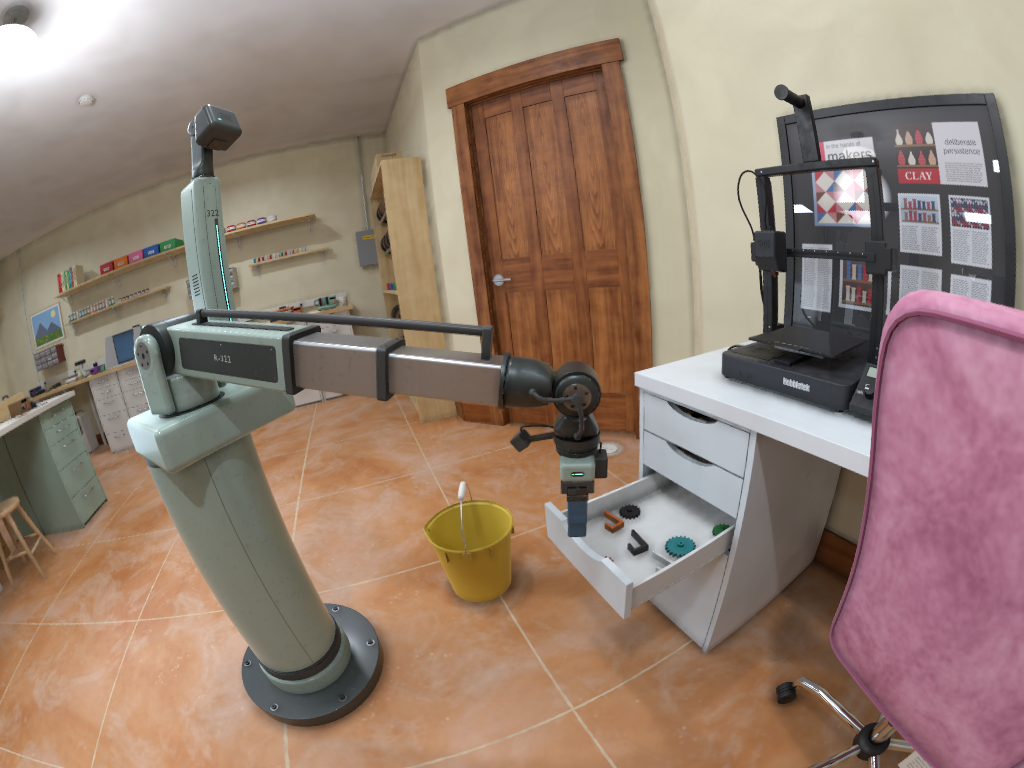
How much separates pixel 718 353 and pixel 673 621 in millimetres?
800

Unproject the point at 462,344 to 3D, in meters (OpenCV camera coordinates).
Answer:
(-0.321, -0.256, 2.607)

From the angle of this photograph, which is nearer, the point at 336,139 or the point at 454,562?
the point at 454,562

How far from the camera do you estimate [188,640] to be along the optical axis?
0.932 meters

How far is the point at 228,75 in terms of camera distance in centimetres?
167.1

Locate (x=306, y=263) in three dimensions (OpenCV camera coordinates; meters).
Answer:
(-2.183, -1.280, 3.798)

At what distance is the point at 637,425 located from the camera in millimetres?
2180

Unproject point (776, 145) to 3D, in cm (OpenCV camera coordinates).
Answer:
(81.6, -73.6, 91.1)

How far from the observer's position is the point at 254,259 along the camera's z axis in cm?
349.1

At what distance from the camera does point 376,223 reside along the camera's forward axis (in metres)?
3.429

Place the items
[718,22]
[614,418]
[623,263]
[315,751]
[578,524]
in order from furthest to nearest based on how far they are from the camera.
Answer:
[614,418]
[623,263]
[718,22]
[315,751]
[578,524]

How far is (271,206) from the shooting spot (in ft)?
11.435

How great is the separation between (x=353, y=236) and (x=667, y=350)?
136.58 inches

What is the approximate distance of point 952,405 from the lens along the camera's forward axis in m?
0.187

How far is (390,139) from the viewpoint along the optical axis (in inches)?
138.77

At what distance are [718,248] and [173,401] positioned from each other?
163.6 centimetres

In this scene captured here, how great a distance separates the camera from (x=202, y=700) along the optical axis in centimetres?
71.2

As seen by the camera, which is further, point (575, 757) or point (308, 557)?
point (308, 557)

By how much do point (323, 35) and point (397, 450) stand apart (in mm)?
2721

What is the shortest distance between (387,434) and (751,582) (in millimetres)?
2394

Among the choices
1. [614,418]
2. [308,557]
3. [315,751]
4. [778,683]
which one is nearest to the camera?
[315,751]

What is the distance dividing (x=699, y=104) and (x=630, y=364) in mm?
1380

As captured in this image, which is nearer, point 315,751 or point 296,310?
point 315,751
